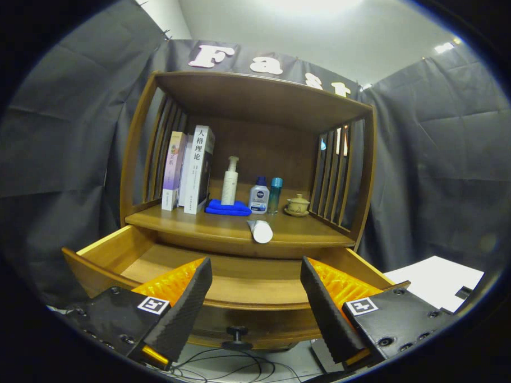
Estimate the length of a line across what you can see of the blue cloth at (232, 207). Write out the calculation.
Actual span ≈ 12.7 cm
Edges: (207, 206), (250, 209)
Span in pixels = sqrt((250 - 207)^2 + (209 - 206)^2) = 43 px
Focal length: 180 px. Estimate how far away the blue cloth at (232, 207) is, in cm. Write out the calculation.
Distance = focal length * actual span / span in pixels = 180 * 12.7 / 43 = 53.2 cm
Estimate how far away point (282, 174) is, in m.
0.71
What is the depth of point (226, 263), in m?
0.42
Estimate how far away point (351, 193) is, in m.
1.19
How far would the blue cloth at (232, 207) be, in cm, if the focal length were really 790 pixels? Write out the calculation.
Distance = focal length * actual span / span in pixels = 790 * 12.7 / 43 = 233.3 cm
